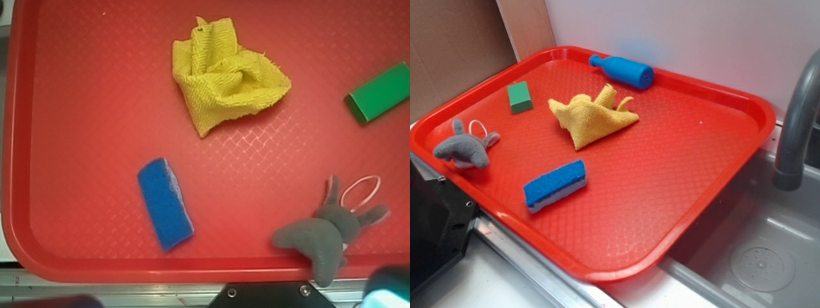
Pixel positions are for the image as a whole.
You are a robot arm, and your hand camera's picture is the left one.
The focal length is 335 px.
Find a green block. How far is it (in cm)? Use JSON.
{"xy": [382, 93], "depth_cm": 28.6}
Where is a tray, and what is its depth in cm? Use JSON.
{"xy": [89, 103], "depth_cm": 29.9}
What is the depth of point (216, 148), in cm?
29.4
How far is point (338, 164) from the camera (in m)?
0.292
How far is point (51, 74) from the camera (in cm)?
30.2
